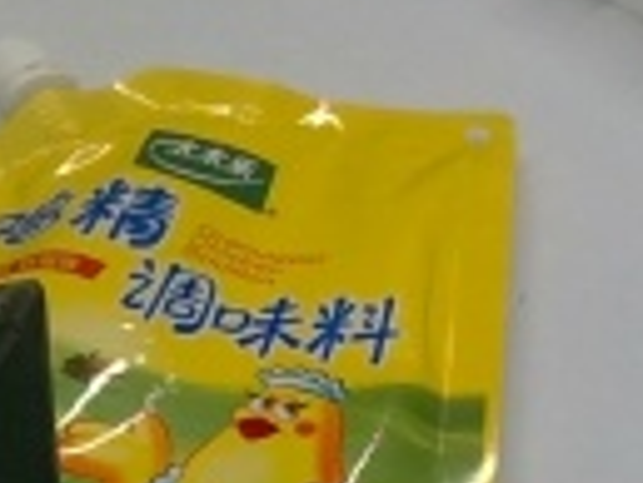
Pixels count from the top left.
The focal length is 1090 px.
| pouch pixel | (x=231, y=440) |
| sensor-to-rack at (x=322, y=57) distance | Not in view |
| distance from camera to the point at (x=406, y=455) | 207 mm |
